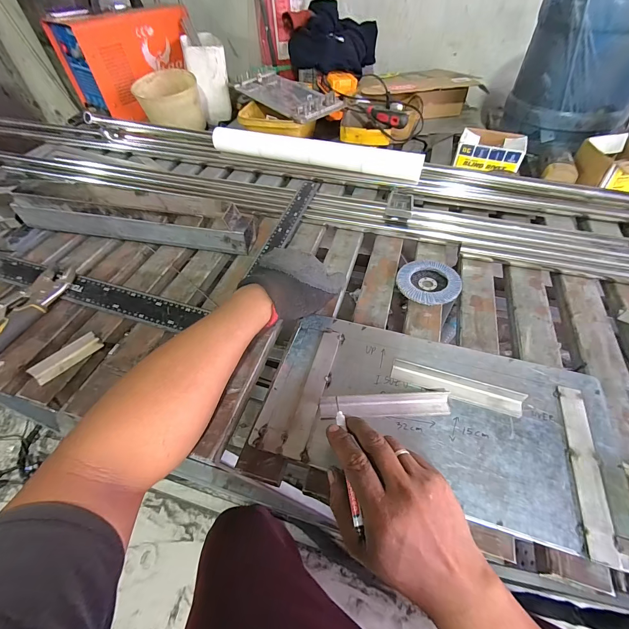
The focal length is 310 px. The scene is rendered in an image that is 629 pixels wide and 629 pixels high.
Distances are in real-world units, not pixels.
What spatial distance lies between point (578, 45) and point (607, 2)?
6.3 centimetres

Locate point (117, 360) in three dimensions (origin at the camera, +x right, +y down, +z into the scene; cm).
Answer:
(-26.5, 6.2, 41.5)

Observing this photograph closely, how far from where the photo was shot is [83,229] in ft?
1.88

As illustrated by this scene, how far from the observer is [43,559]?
0.21 metres

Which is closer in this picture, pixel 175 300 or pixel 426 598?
pixel 426 598

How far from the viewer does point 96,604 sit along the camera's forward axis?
0.22m

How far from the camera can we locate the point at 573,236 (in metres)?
0.54

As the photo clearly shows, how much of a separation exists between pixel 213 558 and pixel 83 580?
385mm

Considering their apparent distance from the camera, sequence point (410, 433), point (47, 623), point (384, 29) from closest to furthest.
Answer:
point (47, 623) < point (410, 433) < point (384, 29)

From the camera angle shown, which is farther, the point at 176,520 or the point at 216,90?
the point at 176,520

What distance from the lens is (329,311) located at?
46.5 cm

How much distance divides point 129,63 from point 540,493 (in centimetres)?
126.8

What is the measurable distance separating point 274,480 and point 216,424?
9.3 centimetres

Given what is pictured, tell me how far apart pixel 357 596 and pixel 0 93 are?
245.4 centimetres

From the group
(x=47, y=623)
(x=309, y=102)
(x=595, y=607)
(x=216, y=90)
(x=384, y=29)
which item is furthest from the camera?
(x=384, y=29)

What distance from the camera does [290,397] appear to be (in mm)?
375

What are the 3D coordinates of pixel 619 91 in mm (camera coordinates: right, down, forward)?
(625, -456, 645)

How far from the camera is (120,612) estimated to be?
868mm

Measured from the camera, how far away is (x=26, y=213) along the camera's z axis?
0.57 meters

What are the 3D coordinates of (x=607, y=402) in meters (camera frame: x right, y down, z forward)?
(0.345, 0.104, 0.363)

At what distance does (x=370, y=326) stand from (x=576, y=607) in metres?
0.55

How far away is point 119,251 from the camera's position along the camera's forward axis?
1.885 ft

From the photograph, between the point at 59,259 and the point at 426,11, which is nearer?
the point at 59,259
